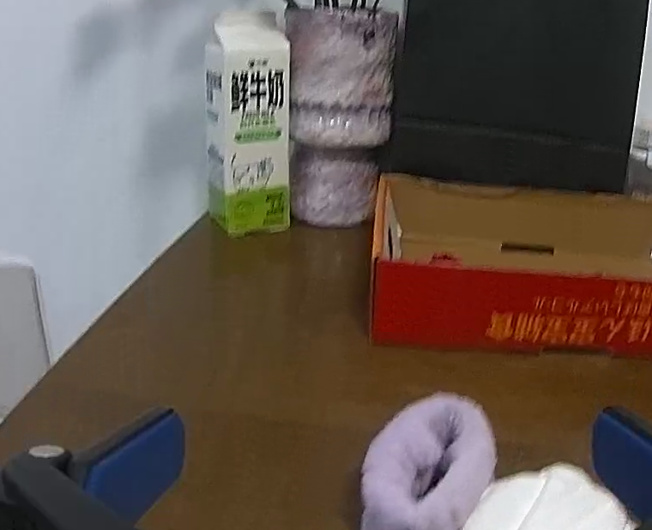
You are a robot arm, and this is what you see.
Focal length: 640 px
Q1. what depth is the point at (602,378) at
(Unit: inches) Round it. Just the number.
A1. 17

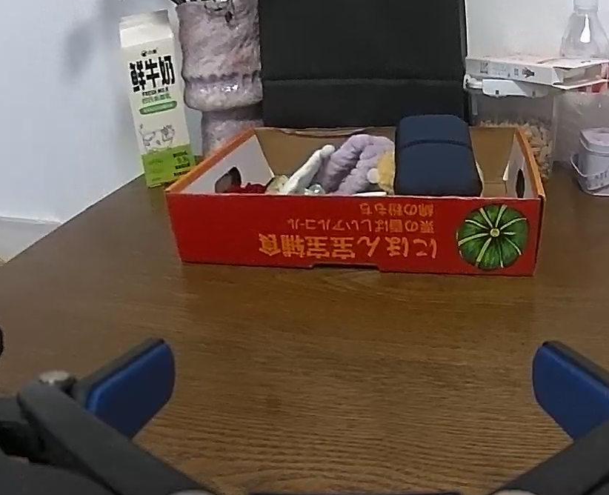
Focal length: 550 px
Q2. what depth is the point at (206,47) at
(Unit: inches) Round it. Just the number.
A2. 26

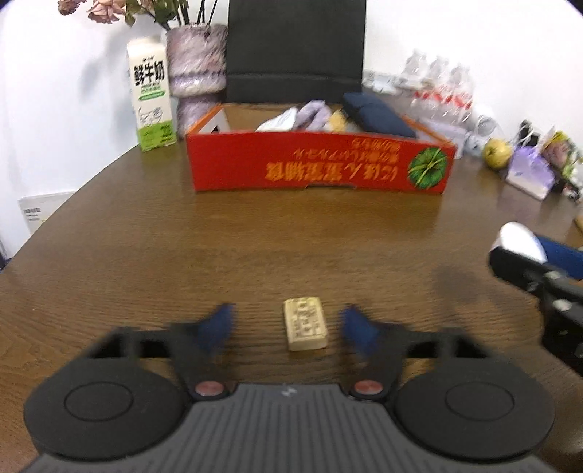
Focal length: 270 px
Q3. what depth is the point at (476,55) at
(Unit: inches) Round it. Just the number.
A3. 17

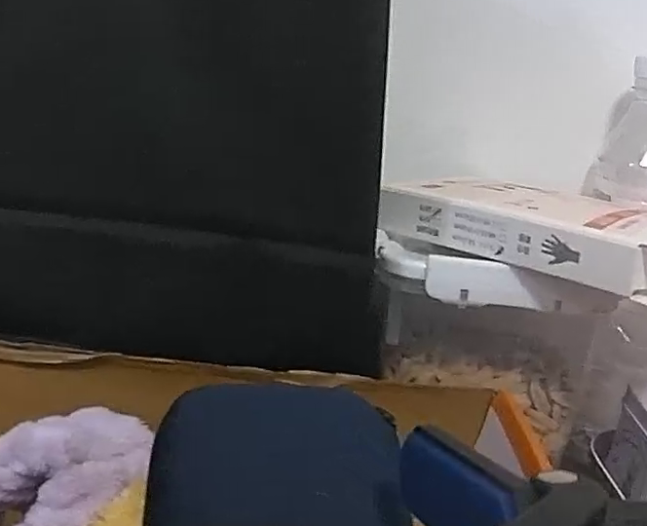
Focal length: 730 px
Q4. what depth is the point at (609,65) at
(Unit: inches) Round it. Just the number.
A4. 15

